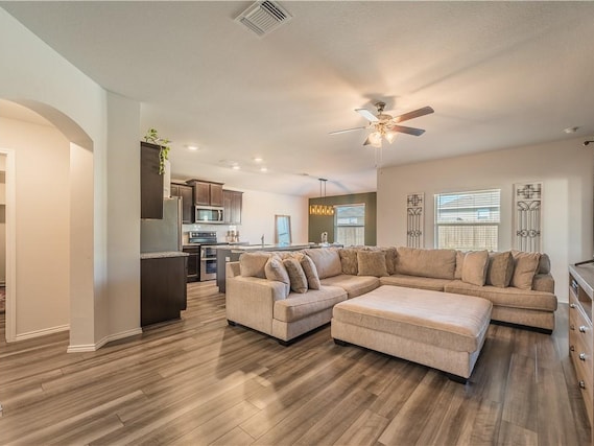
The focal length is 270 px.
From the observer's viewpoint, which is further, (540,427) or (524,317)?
(524,317)

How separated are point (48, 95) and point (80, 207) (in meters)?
1.04

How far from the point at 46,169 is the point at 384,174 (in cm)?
591

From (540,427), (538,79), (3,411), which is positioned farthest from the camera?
(538,79)

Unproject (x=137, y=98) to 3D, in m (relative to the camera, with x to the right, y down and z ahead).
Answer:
(-1.79, -1.40, 3.15)

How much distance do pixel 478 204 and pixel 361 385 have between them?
15.3ft

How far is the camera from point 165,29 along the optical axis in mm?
2018

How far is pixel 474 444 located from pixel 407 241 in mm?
4806

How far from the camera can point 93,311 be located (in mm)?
2809

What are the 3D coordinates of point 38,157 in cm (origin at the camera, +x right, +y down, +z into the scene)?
(-297, -76, 328)

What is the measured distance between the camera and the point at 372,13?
1.78 m

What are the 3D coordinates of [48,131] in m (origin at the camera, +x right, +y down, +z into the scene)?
(-2.91, -1.08, 3.33)

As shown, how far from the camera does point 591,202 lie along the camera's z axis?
407 centimetres

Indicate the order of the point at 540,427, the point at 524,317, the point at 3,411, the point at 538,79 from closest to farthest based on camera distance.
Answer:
the point at 540,427
the point at 3,411
the point at 538,79
the point at 524,317

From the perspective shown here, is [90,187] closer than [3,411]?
No

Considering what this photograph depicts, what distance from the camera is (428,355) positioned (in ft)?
7.29

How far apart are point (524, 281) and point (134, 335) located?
15.5ft

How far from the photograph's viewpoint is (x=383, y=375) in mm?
2254

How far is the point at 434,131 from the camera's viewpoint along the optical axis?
3.94 meters

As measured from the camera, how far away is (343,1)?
170 cm

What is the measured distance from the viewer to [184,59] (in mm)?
2375

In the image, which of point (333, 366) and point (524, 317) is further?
point (524, 317)

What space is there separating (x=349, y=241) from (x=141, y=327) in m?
7.34
